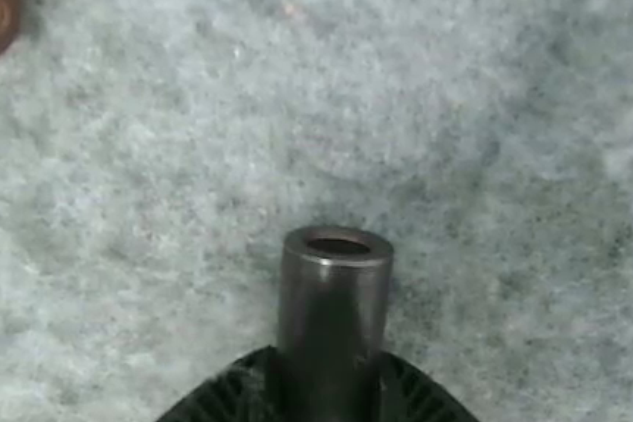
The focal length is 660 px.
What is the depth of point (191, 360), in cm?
12.7
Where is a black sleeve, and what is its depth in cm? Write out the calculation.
Position in the image: (337, 330)
Edges: (278, 331), (382, 342)
Apparent span = √((382 − 278)² + (342 − 331)²) = 105 px
True span ≈ 1.8 cm
Distance from the camera = focal length × true span / apparent span = 660 × 1.8 / 105 = 11.3 cm
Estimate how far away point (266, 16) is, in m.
0.115
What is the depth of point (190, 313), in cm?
12.5
